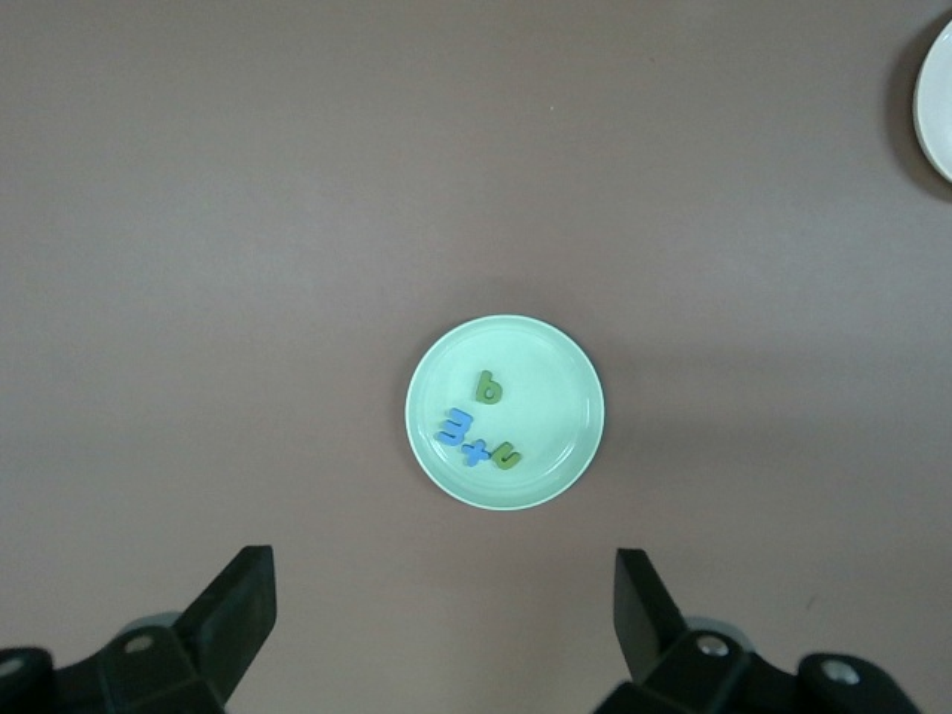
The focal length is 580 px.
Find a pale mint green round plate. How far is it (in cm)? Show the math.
Pixel: (521, 438)
Opposite edges: (406, 412), (603, 412)
Apparent size = 603 − 406 = 197 px
True size ≈ 19.8 cm
Distance from the camera = focal length × true size / apparent size = 580 × 19.8 / 197 = 58.3 cm
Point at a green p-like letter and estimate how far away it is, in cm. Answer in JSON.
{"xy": [487, 390], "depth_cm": 59.8}
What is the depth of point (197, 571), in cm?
62.2
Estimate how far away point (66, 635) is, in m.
0.628
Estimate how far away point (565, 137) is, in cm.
57.8
